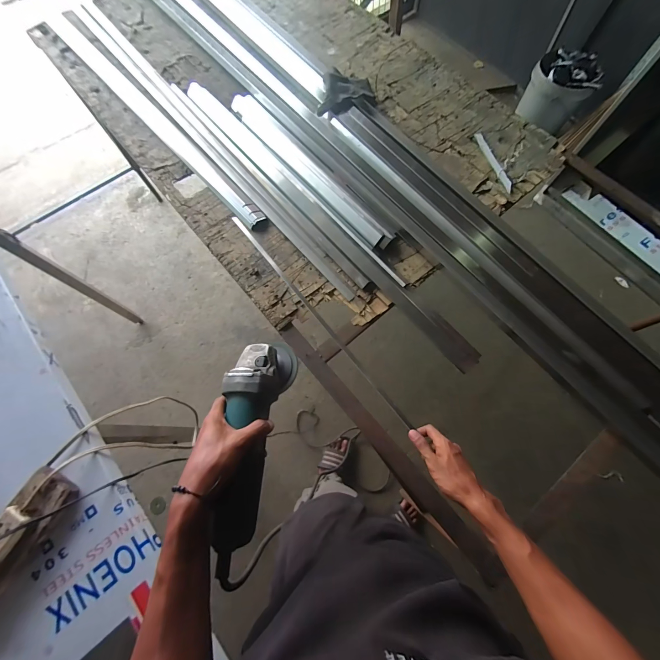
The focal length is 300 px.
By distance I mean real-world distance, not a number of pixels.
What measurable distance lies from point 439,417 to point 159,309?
4.717 feet

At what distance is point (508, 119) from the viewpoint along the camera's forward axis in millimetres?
858

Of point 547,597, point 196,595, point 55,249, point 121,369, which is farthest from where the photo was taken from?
point 55,249

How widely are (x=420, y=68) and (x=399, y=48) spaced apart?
0.108m

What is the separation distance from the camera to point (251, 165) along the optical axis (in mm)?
814

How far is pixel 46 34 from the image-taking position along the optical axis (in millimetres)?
997

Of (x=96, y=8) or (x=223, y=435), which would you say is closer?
(x=223, y=435)

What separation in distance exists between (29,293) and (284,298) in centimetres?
174.7

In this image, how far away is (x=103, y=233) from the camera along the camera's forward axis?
1.661m

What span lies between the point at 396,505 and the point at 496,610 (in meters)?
0.751

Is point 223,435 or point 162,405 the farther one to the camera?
point 162,405

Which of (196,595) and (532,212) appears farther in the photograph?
(532,212)

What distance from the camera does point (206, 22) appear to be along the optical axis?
38.26 inches

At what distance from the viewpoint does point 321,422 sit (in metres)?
1.374

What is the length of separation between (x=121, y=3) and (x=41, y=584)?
5.477 ft

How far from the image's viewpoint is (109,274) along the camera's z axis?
5.300 feet

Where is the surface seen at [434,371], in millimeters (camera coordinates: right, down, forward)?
(469, 185, 1359)

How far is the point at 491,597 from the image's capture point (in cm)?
53.2

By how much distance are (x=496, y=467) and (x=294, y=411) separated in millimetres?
876

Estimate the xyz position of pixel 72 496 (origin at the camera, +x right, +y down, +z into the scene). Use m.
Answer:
(-0.445, 0.288, 0.525)

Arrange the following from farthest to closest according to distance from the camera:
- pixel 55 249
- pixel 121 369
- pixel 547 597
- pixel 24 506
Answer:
pixel 55 249 > pixel 121 369 > pixel 24 506 > pixel 547 597

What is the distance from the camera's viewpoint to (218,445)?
1.217 feet

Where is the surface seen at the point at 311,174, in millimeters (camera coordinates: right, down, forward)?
(-48, -405, 790)
